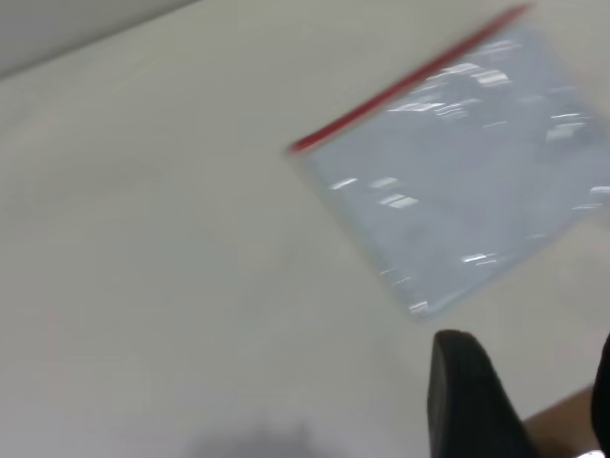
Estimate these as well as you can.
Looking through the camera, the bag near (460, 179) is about 666 mm away.
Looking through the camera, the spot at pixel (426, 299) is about 626 mm away.
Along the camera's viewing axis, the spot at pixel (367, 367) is 604 mm out.
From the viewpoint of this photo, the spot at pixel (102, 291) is 622 mm away.
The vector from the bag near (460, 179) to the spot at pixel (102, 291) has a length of 398 mm.
